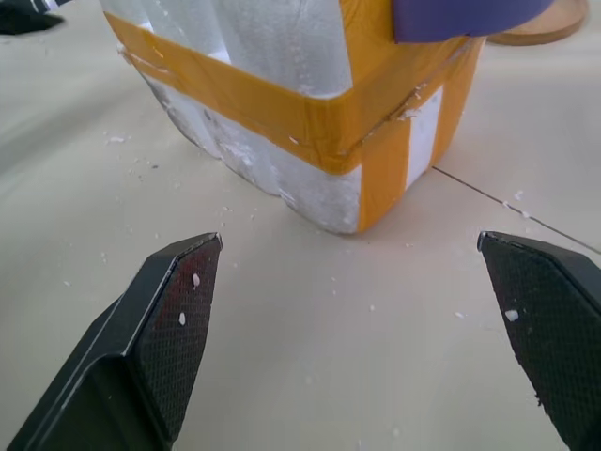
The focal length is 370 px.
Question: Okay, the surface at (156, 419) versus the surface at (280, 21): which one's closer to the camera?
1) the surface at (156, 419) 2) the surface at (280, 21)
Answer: 1

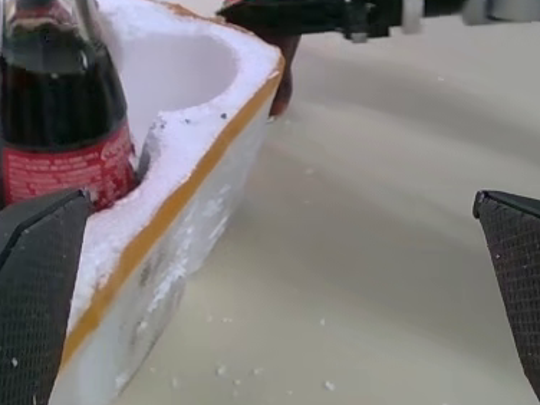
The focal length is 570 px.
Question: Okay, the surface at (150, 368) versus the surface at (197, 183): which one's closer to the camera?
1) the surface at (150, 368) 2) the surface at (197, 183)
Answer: 2

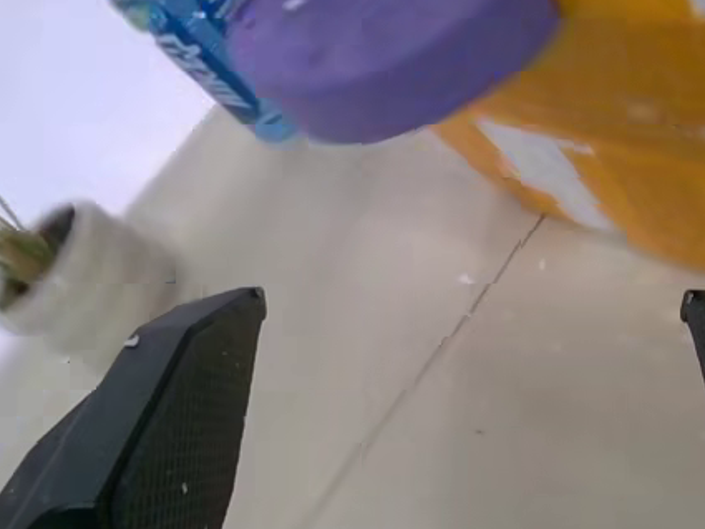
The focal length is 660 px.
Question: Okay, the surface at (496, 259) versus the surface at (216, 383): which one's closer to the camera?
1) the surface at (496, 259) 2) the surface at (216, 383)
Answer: 2

